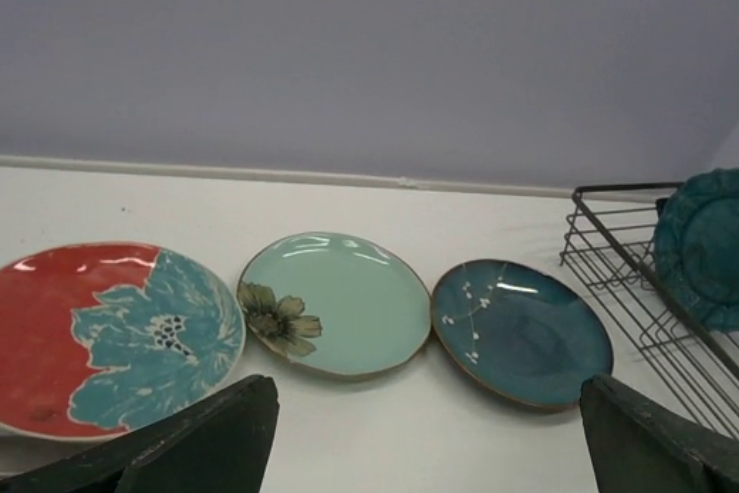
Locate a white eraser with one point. I can't spot any white eraser.
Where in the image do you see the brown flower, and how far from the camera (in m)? (280, 321), 0.53 meters
